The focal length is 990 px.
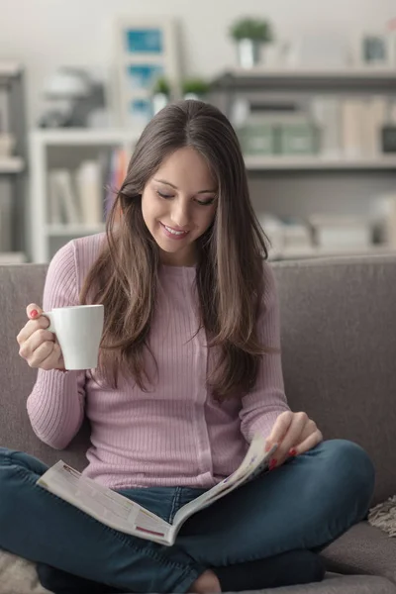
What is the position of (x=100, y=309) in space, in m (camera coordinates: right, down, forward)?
(-0.14, 0.02, 1.41)

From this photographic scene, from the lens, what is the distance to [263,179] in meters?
4.61

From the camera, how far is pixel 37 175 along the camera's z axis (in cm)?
421

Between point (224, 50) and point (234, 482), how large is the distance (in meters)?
3.42

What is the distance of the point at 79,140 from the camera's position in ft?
13.8

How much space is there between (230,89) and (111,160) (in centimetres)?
64

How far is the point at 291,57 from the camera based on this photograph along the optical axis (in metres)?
4.46

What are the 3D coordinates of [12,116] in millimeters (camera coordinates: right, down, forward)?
(-809, -788, 4336)

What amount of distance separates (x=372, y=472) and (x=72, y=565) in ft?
1.49

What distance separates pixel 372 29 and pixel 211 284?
322 centimetres

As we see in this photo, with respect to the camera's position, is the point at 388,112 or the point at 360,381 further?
the point at 388,112

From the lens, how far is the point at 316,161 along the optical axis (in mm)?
4402

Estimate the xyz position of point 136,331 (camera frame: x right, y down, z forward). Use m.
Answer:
(-0.11, 0.06, 1.69)

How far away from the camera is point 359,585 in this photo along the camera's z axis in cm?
141

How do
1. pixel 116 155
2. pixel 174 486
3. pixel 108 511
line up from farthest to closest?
1. pixel 116 155
2. pixel 174 486
3. pixel 108 511

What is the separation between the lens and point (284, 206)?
4645 millimetres

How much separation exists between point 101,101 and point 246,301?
2.89 m

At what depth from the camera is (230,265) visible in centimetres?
172

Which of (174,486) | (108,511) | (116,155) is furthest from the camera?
(116,155)

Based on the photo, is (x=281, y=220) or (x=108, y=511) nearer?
(x=108, y=511)

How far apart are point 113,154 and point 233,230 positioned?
8.51ft

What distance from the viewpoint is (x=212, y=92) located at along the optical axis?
4574mm

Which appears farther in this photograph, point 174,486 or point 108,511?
point 174,486
